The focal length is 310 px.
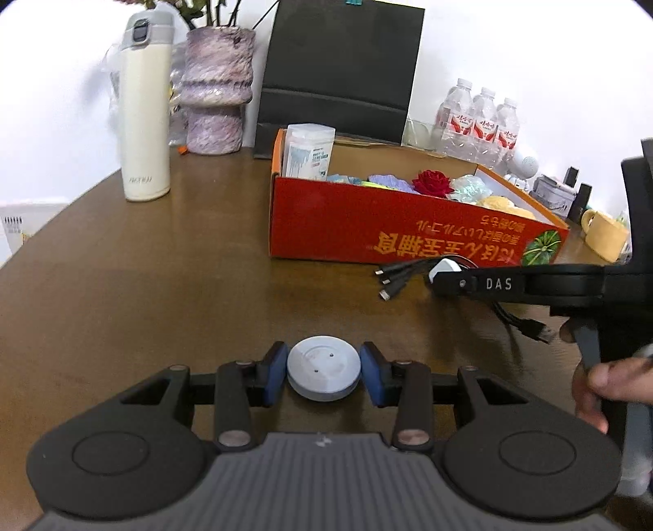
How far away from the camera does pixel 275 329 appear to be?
19.1cm

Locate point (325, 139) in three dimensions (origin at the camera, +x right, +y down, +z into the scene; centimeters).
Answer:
(-0.2, -16.9, 35.6)

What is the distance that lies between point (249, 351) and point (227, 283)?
6.6 centimetres

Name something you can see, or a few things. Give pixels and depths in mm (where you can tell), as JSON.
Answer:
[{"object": "black multi-head cable", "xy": [398, 278]}, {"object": "round grey puck", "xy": [323, 372], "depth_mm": 147}, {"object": "white canister", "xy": [310, 151], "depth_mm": 347}, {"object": "brown worktop", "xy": [163, 278], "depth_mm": 212}, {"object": "red cardboard box", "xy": [388, 233], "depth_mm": 242}]

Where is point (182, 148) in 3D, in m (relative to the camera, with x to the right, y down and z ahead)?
(-0.270, -0.237, 0.493)

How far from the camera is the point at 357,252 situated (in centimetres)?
25.3

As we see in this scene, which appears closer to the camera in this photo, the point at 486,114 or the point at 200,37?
the point at 200,37

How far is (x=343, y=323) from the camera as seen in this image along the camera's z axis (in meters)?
0.204

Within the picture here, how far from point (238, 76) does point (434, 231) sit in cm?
41.7

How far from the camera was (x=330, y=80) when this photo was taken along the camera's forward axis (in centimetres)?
43.3

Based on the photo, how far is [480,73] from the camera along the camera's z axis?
49.7 cm

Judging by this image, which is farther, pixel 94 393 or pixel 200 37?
pixel 200 37

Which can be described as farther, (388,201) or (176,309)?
(388,201)

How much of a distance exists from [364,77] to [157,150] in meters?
0.346

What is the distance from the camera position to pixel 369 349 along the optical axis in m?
0.135

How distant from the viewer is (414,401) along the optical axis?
2.99 inches

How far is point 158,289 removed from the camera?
0.202 m

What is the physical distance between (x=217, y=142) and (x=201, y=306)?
1.312 feet
